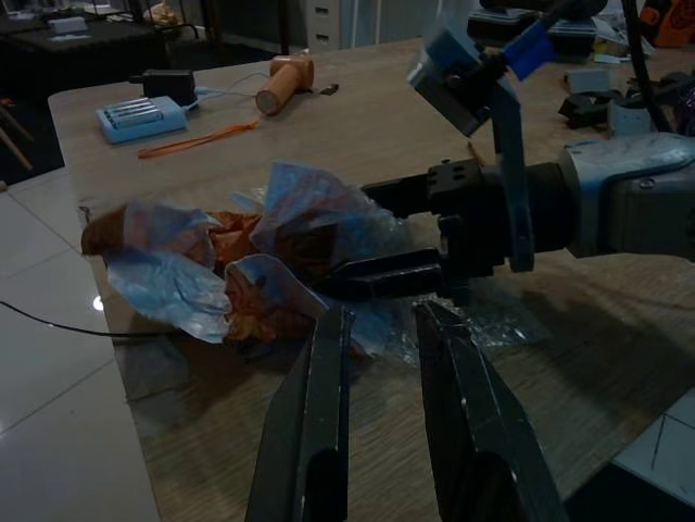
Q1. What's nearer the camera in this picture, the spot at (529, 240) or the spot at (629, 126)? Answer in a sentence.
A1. The spot at (529, 240) is closer.

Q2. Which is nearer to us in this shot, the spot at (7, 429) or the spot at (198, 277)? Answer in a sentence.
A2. The spot at (198, 277) is nearer the lens.

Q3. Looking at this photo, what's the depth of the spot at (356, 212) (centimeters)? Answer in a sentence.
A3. The camera is 23.8 cm from the spot at (356, 212).

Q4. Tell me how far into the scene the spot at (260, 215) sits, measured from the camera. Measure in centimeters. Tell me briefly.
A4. Roughly 25.4 cm from the viewpoint.

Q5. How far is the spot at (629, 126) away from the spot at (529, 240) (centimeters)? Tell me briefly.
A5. Roughly 35.2 cm in a straight line.

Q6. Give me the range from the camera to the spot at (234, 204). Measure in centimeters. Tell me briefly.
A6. 35.8 cm from the camera.

